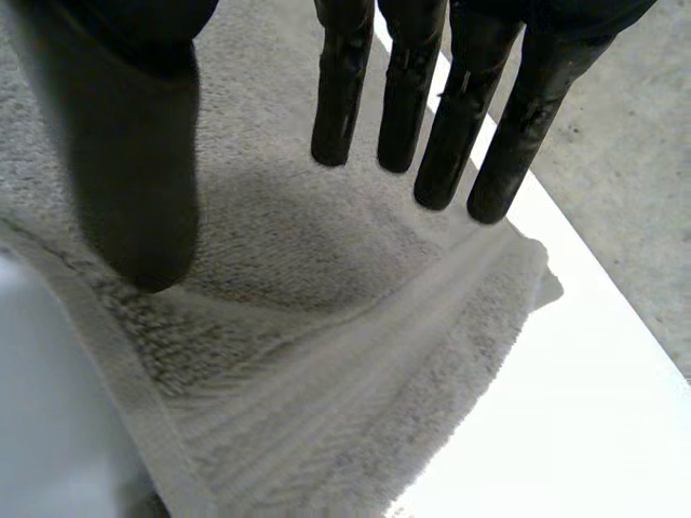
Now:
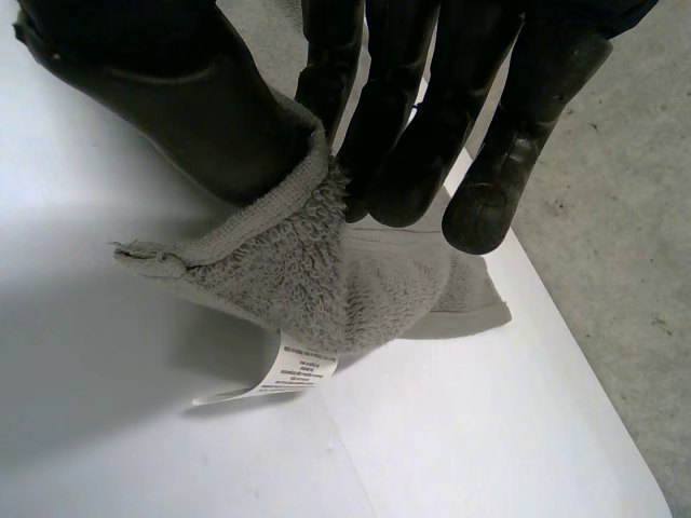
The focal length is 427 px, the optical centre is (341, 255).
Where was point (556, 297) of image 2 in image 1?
[579, 227]
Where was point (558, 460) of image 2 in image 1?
[600, 386]
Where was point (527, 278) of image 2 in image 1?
[547, 211]
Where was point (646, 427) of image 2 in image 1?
[685, 347]
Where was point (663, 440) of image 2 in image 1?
out of view
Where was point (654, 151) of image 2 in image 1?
[673, 54]
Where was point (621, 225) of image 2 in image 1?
[642, 140]
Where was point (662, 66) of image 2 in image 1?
out of view
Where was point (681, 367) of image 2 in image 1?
out of view
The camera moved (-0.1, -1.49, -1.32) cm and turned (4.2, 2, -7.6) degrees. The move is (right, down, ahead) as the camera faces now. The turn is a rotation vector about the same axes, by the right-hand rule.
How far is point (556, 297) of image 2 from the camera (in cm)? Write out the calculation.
Match in image 1: (579, 227)
Lens distortion: small
Corrected for the turn = (579, 227) rotated by (-4.2, -2, 7.6) degrees = (560, 289)
Disparity in y = 289 − 297 = -8 px, too small to triangulate
Depth ≈ 64.2 cm
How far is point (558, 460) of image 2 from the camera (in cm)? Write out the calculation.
Match in image 1: (600, 386)
Lens distortion: small
Corrected for the turn = (600, 386) rotated by (-4.2, -2, 7.6) degrees = (565, 451)
Disparity in y = 451 − 460 = -9 px, too small to triangulate
Depth ≈ 37.5 cm
